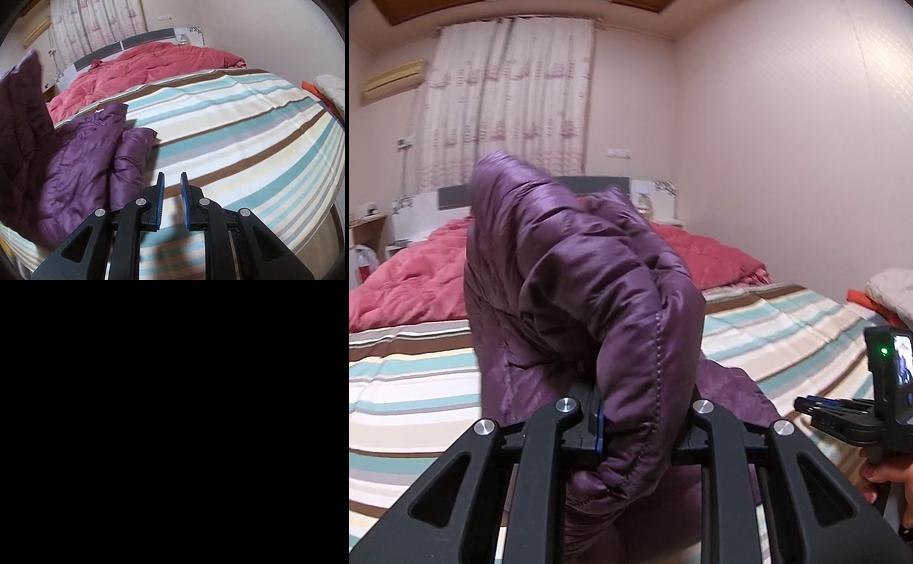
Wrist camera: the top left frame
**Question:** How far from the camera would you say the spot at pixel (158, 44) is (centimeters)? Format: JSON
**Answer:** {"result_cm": 153.0}

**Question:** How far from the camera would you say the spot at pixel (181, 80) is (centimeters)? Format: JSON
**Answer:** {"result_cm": 39.3}

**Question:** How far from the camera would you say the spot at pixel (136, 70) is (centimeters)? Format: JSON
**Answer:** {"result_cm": 67.8}

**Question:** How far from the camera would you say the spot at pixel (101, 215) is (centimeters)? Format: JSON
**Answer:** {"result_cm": 5.8}

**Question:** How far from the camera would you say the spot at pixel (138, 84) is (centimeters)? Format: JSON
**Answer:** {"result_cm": 56.2}

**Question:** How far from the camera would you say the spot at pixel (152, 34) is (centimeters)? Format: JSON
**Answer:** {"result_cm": 166.2}

